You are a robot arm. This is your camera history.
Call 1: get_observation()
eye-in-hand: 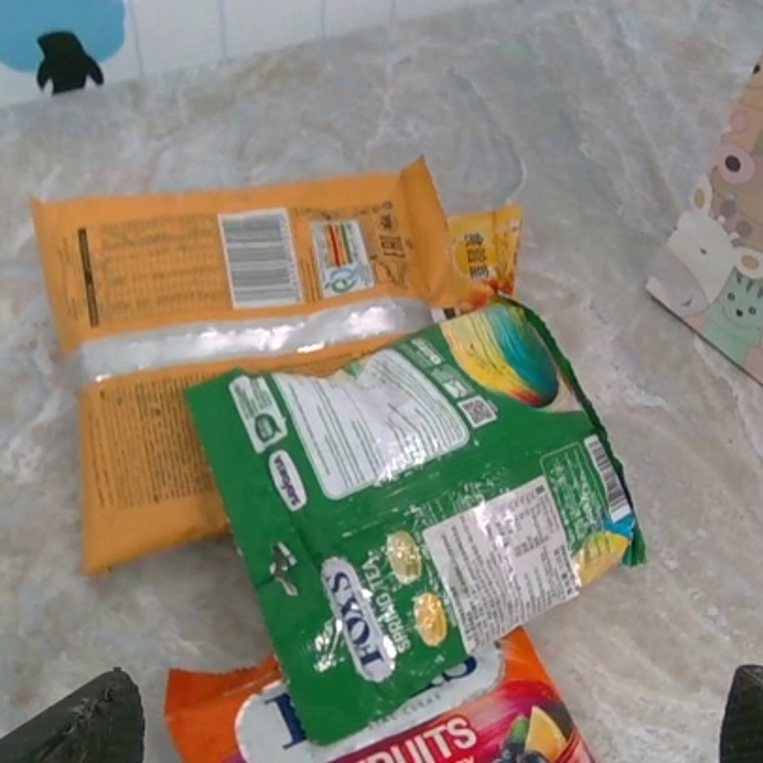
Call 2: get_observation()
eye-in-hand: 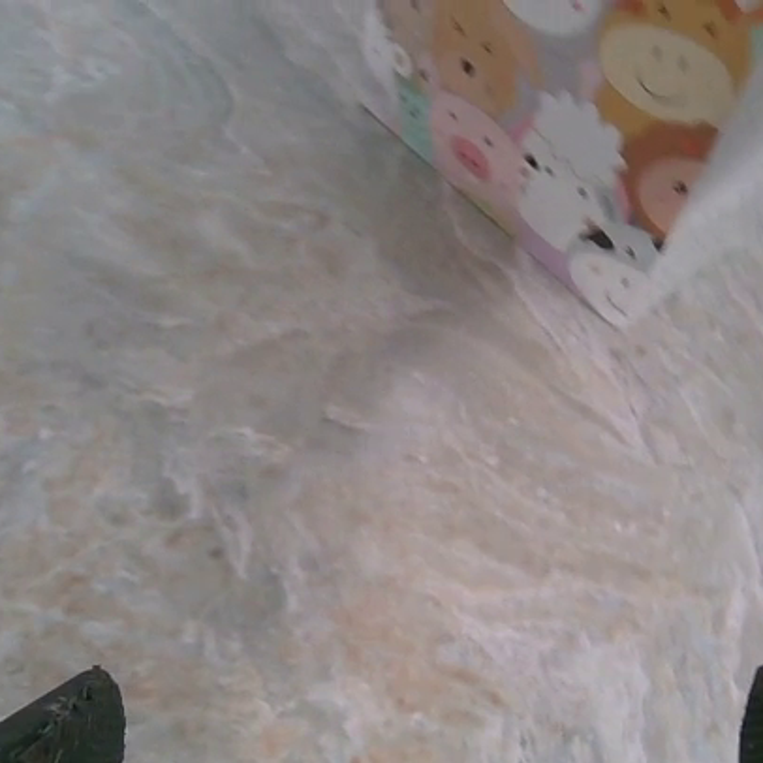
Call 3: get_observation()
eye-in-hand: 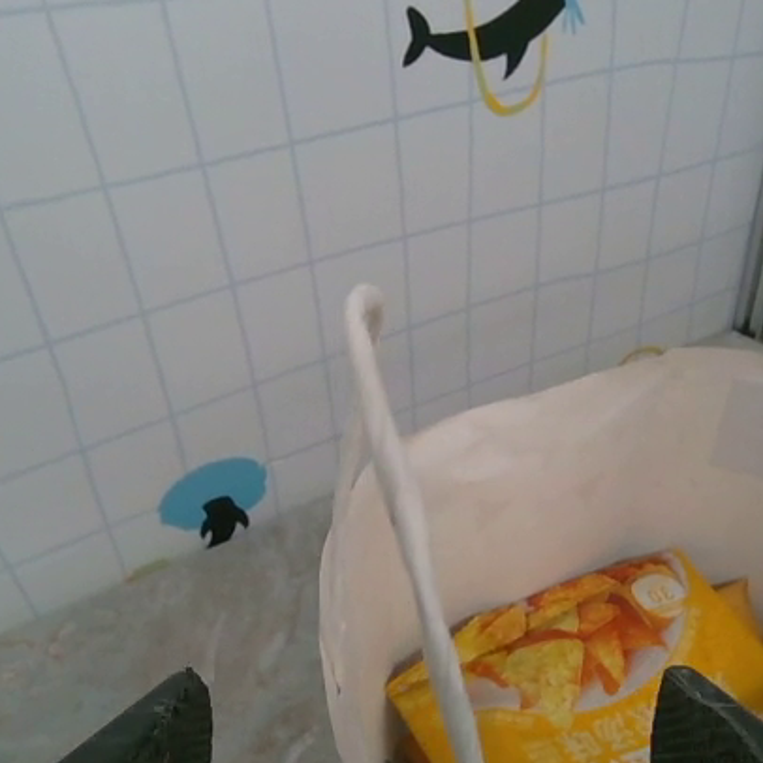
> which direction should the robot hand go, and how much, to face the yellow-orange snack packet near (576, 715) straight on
0.048 m to the right, 0.114 m down
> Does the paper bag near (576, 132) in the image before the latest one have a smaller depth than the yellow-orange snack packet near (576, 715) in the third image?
No
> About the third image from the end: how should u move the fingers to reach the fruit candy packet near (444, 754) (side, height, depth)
0.005 m to the right, 0.126 m down, 0.100 m forward
